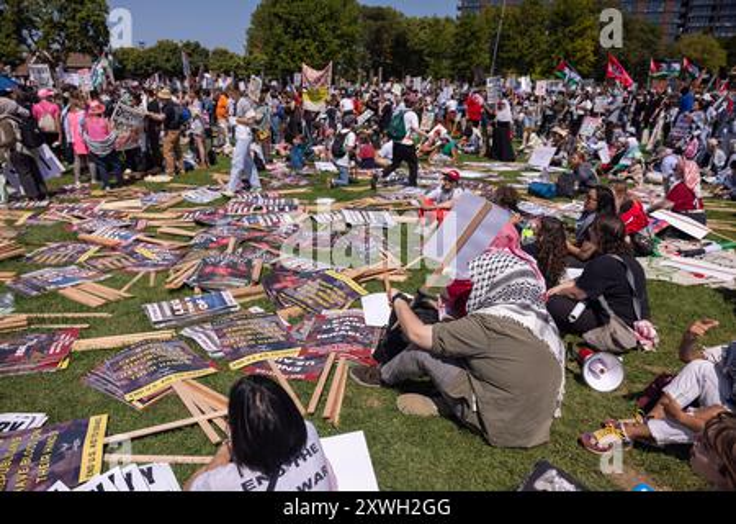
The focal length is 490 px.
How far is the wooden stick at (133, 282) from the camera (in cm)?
687.7
